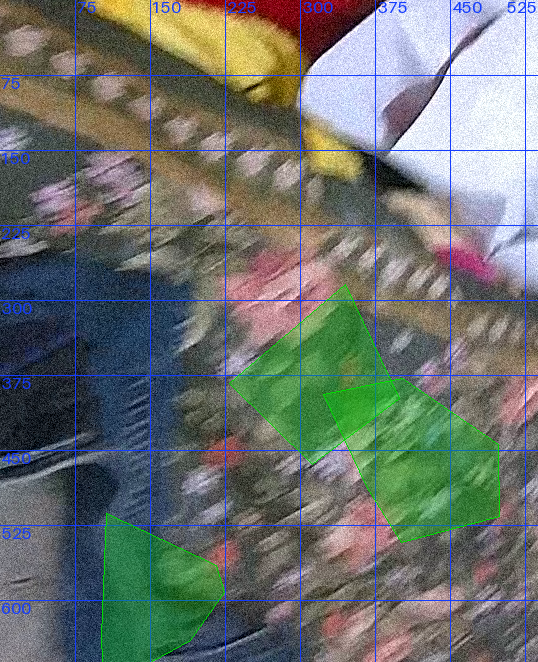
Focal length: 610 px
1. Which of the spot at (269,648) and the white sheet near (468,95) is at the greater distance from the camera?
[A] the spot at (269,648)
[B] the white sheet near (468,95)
B
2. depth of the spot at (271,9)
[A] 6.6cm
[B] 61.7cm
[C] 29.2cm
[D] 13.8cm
C
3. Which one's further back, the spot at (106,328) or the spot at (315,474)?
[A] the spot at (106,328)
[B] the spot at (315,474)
B
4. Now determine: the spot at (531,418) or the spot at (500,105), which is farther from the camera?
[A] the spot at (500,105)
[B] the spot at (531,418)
B
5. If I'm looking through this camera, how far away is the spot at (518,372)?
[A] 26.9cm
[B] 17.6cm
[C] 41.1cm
C
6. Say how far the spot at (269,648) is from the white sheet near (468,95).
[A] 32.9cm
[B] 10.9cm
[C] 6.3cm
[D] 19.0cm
A
